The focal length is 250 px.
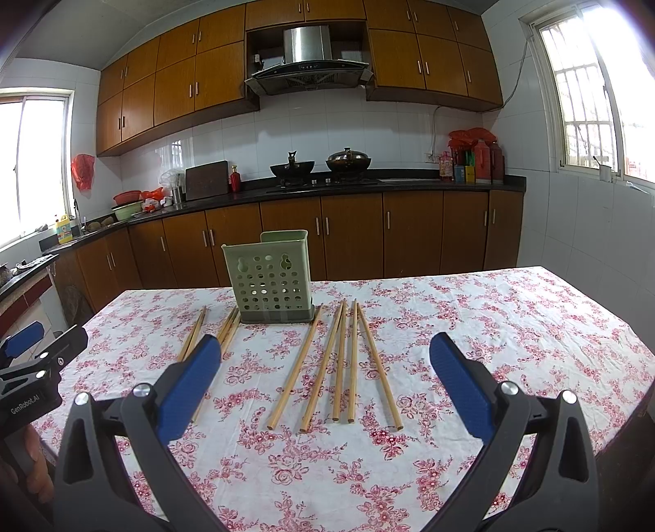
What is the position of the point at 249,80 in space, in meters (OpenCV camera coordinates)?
(-0.513, -1.245, 1.275)

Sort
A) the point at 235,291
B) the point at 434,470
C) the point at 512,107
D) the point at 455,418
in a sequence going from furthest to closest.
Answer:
the point at 512,107
the point at 235,291
the point at 455,418
the point at 434,470

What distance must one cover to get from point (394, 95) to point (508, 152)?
102.5 cm

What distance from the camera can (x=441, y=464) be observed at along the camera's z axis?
6.16 inches

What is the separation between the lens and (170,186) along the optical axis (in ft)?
5.98

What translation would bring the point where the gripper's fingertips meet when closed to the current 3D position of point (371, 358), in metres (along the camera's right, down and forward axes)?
(0.059, 0.084, 0.184)

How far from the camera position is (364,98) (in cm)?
169.0

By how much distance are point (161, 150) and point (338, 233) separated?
1.86 m

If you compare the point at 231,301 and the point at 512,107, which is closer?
the point at 231,301

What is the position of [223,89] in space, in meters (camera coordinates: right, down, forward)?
(-0.722, -1.242, 1.326)

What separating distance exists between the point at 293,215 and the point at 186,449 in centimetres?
139.1

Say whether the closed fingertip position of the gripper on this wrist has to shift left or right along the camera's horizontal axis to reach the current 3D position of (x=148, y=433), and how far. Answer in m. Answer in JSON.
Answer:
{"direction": "left", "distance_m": 0.051}

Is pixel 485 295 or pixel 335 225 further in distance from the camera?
pixel 335 225

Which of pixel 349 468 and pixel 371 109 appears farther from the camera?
pixel 371 109

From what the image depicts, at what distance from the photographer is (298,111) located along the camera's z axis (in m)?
1.73

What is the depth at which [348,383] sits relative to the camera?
0.28 m

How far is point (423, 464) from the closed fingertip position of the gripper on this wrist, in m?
0.17

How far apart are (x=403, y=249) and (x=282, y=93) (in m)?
1.55

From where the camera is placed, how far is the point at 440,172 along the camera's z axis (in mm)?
1843

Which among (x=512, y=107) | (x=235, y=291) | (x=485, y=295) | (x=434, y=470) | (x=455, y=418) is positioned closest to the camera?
(x=434, y=470)

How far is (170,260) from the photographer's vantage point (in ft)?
5.13

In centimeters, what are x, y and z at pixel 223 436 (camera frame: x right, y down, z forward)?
(-10.7, 17.5, 20.1)

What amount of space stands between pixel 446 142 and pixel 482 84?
2.146 feet

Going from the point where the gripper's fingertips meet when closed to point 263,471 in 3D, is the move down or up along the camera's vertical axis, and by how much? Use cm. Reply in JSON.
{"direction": "down", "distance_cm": 14.9}

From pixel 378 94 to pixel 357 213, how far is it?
0.98 meters

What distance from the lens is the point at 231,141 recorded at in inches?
70.87

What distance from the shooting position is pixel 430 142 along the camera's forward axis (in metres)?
1.80
